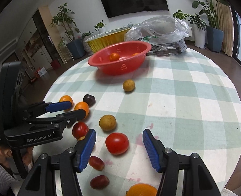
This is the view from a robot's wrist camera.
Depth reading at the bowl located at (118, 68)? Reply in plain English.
I'd estimate 24.5 centimeters.

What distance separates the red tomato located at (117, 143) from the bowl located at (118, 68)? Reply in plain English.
About 18.3 centimeters.

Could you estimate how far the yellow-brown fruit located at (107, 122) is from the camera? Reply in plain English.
15.1 centimeters from the camera.

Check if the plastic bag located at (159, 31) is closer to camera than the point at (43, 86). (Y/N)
Y.

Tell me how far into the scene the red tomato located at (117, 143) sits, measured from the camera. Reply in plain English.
11.9 centimeters, roughly.

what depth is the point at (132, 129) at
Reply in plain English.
Its depth is about 15.5 centimeters.

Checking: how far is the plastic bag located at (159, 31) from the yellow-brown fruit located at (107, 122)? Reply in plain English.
43.7 centimeters

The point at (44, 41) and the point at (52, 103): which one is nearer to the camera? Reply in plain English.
The point at (52, 103).

